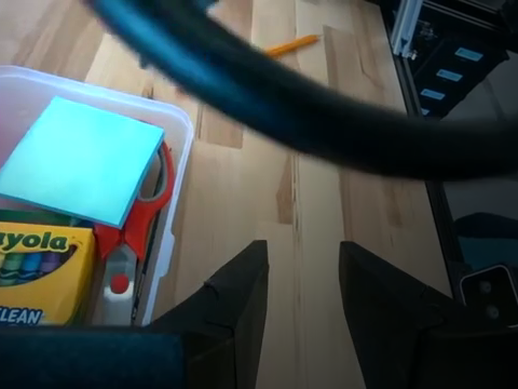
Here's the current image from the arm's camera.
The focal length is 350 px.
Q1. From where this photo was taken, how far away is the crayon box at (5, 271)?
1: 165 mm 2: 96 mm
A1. 1

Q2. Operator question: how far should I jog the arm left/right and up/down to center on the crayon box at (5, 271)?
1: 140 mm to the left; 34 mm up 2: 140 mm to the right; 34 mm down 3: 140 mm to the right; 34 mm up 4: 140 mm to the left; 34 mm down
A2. 4

